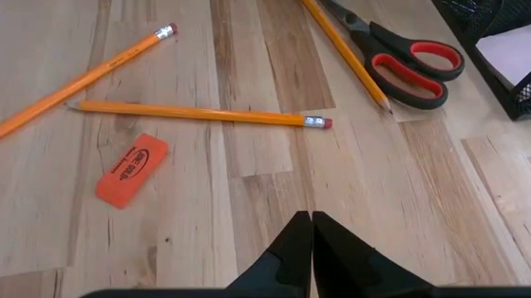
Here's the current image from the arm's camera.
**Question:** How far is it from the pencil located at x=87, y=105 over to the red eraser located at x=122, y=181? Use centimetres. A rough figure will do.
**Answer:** The distance is about 7 centimetres.

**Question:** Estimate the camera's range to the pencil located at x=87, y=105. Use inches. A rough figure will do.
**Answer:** Somewhere near 8 inches.

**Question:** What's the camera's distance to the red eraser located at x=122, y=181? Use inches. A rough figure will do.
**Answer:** Its depth is about 7 inches.

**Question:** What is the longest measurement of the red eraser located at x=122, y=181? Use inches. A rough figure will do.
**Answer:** I'd put the red eraser located at x=122, y=181 at 2 inches.

